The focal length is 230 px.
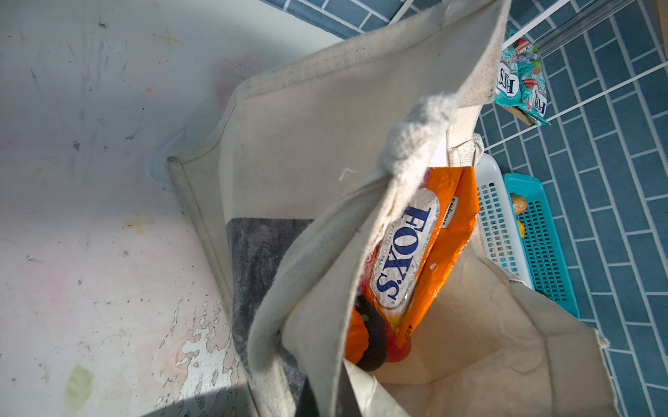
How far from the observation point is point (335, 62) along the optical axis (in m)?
0.107

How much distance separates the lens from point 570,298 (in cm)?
61.0

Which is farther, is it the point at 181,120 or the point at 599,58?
the point at 599,58

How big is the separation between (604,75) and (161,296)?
97.2cm

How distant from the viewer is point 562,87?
0.612m

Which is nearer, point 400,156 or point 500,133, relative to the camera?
point 400,156

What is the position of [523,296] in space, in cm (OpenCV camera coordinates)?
(18.7, 6.0, 22.0)

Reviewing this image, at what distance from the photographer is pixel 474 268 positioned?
0.829 ft

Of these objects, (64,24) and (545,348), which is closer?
(545,348)

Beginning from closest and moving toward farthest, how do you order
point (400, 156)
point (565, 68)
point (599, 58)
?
point (400, 156) < point (599, 58) < point (565, 68)

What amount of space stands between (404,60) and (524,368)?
0.827 feet

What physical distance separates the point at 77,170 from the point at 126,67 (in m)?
0.124

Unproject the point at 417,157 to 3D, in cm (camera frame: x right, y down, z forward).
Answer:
(2.5, -1.7, 6.2)

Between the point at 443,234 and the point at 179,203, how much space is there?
27.1 centimetres

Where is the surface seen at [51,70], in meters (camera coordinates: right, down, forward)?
(-0.266, -0.145, 0.229)

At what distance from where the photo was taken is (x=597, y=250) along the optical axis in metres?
0.579

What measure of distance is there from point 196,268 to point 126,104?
0.605ft

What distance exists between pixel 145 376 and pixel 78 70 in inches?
11.64

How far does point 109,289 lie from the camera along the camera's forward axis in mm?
221

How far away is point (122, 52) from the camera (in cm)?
26.4

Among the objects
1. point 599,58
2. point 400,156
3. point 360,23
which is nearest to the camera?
point 400,156

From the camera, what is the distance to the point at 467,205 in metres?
0.166

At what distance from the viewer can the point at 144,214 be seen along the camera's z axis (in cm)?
24.6
